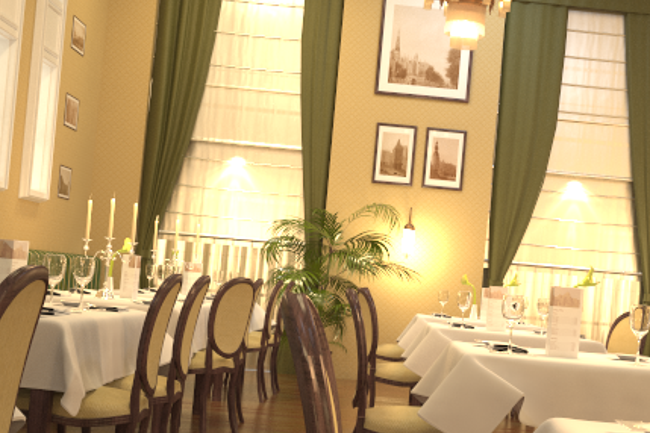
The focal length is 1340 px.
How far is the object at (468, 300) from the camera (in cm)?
1110.5
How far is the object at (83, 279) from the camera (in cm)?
581.1
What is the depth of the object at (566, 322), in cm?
527.5
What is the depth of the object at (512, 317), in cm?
517.8
